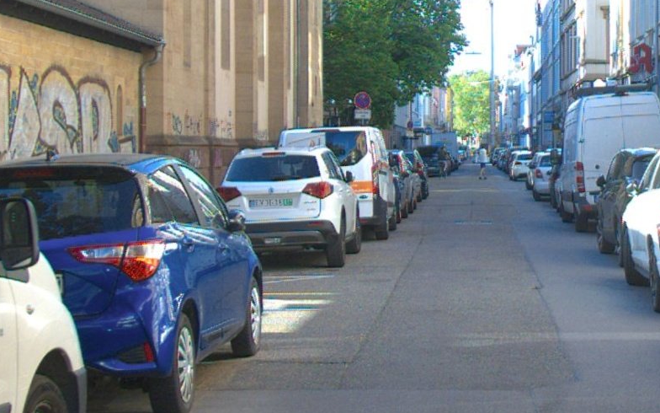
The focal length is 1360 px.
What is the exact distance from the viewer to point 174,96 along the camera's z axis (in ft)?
92.7

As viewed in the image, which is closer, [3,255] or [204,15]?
[3,255]

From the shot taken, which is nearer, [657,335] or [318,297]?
[657,335]

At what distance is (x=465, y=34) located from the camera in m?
67.7

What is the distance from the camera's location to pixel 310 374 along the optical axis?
9.47 meters

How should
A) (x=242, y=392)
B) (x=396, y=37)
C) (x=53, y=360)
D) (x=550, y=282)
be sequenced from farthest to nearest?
(x=396, y=37) > (x=550, y=282) > (x=242, y=392) > (x=53, y=360)

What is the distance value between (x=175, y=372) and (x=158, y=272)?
569mm

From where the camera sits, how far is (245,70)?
37.7m

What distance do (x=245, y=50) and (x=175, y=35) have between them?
9.56 m

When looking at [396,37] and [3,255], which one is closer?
[3,255]

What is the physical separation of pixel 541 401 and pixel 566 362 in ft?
5.31

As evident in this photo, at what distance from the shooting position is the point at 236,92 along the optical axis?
37548 mm

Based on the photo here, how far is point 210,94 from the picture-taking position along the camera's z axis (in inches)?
1242

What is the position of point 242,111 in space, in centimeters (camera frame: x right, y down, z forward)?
(-235, -248, 3770)

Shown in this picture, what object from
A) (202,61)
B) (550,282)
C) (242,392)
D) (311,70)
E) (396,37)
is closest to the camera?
(242,392)

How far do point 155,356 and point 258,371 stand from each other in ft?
6.52

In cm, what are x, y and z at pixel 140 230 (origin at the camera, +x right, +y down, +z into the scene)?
(-106, 13, 790)

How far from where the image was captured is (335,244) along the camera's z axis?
18.5 meters

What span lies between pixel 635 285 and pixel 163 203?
8.87 meters

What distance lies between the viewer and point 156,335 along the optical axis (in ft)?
25.2

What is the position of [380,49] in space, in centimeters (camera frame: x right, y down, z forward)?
(214, -629, 5704)

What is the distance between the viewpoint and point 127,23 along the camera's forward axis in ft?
83.5

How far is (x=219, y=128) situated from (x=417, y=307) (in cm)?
2219
